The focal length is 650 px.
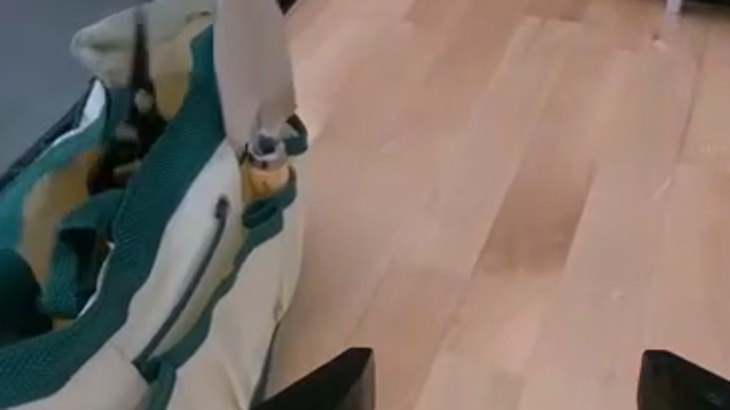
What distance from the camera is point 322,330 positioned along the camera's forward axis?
1.143ft

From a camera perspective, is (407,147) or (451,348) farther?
(407,147)

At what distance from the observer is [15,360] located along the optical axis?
0.190 metres

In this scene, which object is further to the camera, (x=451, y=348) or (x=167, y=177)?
(x=451, y=348)

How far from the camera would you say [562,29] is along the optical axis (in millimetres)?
502

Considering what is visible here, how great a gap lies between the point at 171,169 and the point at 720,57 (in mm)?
398

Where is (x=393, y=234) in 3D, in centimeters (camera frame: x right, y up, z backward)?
(1.8, -1.8, -38.7)

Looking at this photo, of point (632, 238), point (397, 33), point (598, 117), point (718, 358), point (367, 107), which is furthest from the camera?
point (397, 33)

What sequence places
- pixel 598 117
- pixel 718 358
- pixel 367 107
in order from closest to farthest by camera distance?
pixel 718 358, pixel 598 117, pixel 367 107

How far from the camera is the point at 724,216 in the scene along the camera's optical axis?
0.354 m

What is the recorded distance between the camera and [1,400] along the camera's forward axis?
18.8 cm

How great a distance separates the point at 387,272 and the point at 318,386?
0.926 ft

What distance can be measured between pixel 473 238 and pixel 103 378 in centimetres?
22.5

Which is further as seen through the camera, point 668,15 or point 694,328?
point 668,15

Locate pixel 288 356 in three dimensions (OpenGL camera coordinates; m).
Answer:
(-0.039, -0.079, -0.341)

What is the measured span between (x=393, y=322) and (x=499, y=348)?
0.059 metres

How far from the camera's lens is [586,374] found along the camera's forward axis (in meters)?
0.303

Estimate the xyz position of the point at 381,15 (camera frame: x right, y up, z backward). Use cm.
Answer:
(1.5, 15.5, -55.3)

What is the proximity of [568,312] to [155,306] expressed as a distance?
0.681ft

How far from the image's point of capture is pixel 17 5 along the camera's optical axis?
2.562 meters

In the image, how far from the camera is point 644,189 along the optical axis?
377mm

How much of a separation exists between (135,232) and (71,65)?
2231 millimetres

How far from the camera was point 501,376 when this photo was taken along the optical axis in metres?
0.310
